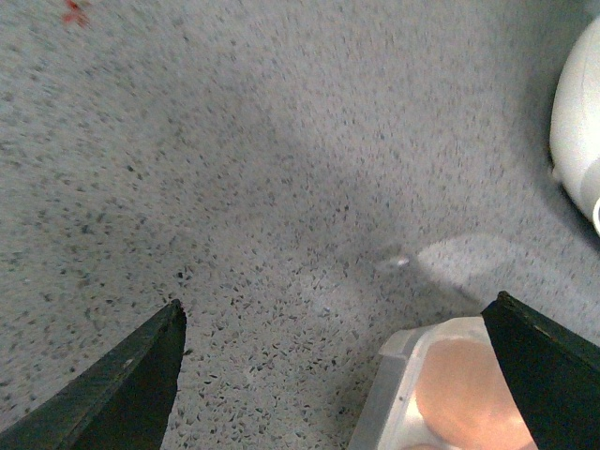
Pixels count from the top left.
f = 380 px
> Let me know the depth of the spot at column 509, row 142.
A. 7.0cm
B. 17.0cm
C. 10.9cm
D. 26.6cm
D
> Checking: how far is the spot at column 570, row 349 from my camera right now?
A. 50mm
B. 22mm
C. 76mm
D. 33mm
C
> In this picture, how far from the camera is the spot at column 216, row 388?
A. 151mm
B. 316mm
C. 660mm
A
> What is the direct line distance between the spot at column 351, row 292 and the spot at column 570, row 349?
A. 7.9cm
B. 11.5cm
B
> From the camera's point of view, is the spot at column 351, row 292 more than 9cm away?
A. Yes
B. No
A
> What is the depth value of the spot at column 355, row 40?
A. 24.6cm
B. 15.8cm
A
